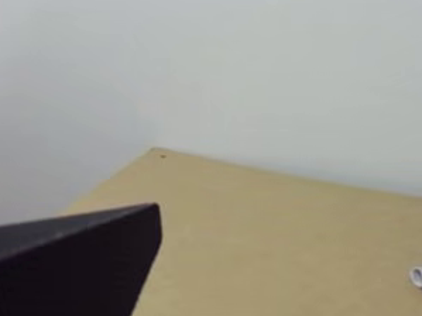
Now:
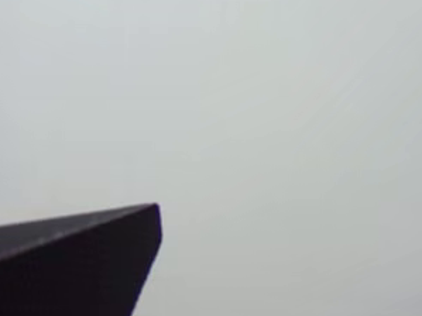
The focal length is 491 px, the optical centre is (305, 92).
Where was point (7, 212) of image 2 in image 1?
[16, 6]
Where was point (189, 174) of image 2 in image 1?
out of view
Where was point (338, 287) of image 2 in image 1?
[357, 71]
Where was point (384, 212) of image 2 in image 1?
out of view
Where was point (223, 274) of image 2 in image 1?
[237, 53]
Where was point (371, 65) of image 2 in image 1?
out of view
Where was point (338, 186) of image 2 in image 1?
out of view
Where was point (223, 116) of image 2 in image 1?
out of view
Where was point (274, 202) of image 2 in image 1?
out of view
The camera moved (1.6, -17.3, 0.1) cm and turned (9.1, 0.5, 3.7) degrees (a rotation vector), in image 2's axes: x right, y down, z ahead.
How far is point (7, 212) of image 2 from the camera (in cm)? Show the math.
In image 1: (16, 6)
Lens distortion: too large to triangulate
Estimated depth ≈ 59.8 cm
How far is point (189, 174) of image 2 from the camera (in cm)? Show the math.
In image 1: out of view, so can't triangulate
Estimated depth ≈ 56.7 cm
